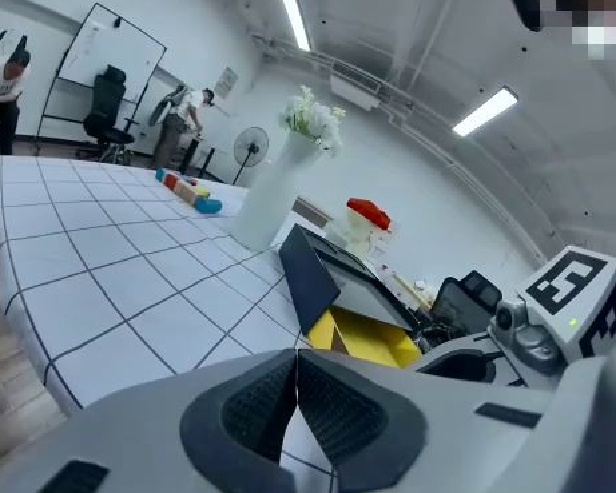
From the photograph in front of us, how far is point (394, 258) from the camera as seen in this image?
12.658 ft

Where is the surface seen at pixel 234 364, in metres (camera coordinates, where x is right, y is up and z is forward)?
(-0.032, -0.053, 0.079)

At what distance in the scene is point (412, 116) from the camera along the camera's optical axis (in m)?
3.163

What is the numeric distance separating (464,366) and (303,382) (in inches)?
5.94

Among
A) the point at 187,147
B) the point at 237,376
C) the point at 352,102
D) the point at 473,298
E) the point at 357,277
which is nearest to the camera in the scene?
the point at 237,376

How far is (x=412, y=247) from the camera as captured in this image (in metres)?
3.788

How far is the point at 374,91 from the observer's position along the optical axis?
9.330 ft

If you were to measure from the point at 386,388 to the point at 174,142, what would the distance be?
3.659m

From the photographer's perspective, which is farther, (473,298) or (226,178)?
(226,178)

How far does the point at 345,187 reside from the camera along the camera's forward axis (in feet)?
12.515

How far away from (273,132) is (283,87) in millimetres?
1097

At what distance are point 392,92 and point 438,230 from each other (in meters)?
2.679

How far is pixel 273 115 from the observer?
3.795 meters

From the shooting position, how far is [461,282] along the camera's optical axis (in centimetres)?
127.5

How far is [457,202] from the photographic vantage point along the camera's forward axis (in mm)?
3544

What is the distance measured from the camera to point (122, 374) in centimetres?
8.9

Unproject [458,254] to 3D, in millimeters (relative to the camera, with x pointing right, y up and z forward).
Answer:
(3110, -152, 3657)

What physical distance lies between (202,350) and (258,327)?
76mm

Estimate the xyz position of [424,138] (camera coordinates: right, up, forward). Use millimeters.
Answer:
(2070, 1914, 3096)

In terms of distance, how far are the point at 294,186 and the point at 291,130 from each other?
0.347 feet

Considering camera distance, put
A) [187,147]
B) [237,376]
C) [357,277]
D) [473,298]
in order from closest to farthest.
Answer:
[237,376], [357,277], [473,298], [187,147]

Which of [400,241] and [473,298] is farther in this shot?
[400,241]

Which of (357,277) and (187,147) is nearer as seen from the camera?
(357,277)
